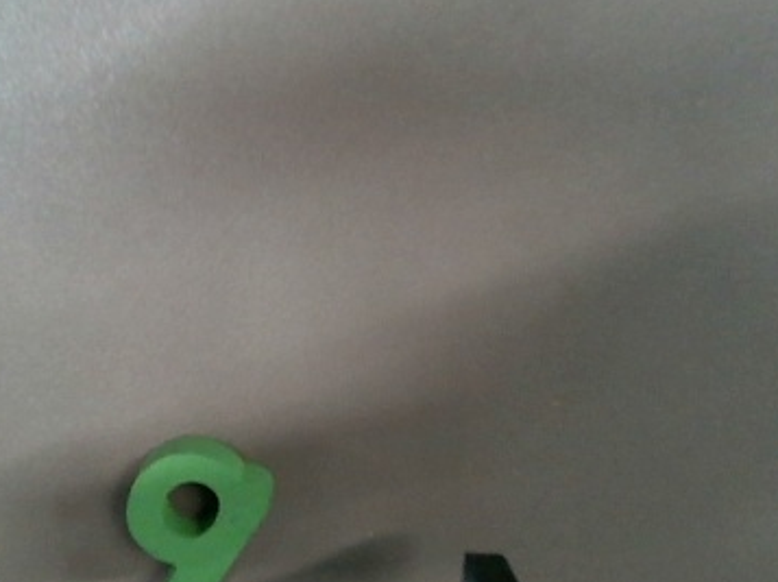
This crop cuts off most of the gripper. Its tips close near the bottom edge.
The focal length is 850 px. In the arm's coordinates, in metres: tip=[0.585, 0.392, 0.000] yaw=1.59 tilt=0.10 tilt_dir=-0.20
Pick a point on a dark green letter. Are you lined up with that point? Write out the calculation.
Dark green letter: at (195, 519)
Spot straight below the gripper: (237, 562)
Gap right in the picture ≈ -0.008 m
Gap up in the picture ≈ 0.011 m
Picture right, in the arm's axes = (cos(yaw), sin(yaw)) = (cos(1.59), sin(1.59)) = (-0.019, 1.000)
Picture up, in the arm's axes = (-sin(yaw), cos(yaw)) = (-1.000, -0.019)
Move = gap right · picture right + gap up · picture up = -0.008 · (-0.019, 1.000) + 0.011 · (-1.000, -0.019) = (-0.011, -0.008) m
New position = tip + move = (0.585, 0.392) + (-0.011, -0.008) = (0.574, 0.384) m
Length of the move = √((-0.011)² + (-0.008)²) = 0.014 m
Lined up (within 0.02 m)? 0.014 < 0.02, so yes
